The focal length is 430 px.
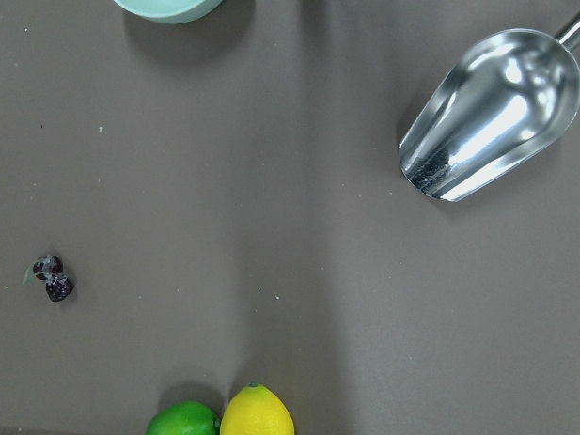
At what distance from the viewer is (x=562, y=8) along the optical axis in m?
0.37

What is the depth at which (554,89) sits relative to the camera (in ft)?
1.11

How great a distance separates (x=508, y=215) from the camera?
0.38 m

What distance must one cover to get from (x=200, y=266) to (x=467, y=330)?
25.2cm

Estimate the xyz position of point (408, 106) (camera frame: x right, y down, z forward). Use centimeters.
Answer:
(10.6, -9.9, 38.8)

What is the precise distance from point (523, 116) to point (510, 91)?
2.3cm

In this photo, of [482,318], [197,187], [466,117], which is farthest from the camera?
[197,187]

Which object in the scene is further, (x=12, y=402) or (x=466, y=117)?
(x=12, y=402)

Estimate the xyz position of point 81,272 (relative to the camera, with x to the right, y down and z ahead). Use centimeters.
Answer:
(-21.5, 5.7, 44.6)

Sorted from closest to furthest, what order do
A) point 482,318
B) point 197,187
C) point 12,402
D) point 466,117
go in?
point 466,117 → point 482,318 → point 197,187 → point 12,402

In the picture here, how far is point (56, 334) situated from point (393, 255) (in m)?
0.35

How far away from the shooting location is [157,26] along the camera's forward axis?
0.43 m

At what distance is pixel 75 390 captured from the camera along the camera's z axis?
45.0 centimetres

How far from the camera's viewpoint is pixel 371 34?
1.286ft

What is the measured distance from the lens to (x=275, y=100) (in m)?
0.41

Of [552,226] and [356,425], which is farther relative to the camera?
[356,425]

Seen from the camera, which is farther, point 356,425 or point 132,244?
point 132,244

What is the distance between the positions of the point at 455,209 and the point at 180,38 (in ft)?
1.00

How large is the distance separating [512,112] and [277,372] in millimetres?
307

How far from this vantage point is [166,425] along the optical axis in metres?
0.39

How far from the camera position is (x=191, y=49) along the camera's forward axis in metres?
0.42

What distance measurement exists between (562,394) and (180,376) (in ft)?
1.13

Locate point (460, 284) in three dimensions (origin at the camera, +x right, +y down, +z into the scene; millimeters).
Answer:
(150, 59, 383)
